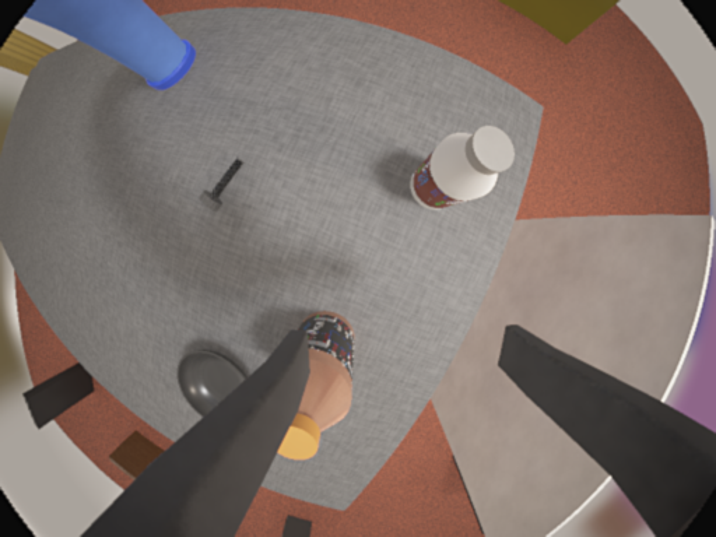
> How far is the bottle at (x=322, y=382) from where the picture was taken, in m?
0.163 m.
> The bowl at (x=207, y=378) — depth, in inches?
12.0 in.
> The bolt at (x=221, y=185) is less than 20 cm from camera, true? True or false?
False.
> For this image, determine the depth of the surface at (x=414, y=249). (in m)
0.283 m.
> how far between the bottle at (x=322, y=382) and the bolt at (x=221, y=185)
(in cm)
23.5 cm.
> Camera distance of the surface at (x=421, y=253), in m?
0.284 m.
